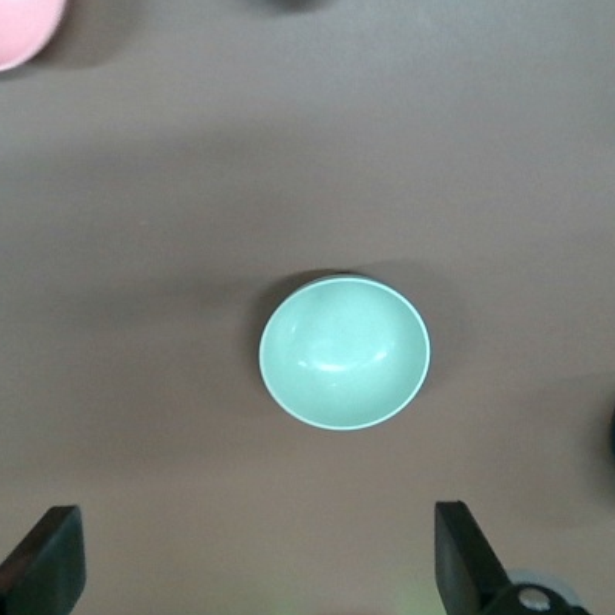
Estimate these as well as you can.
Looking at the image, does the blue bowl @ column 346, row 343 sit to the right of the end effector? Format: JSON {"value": true}
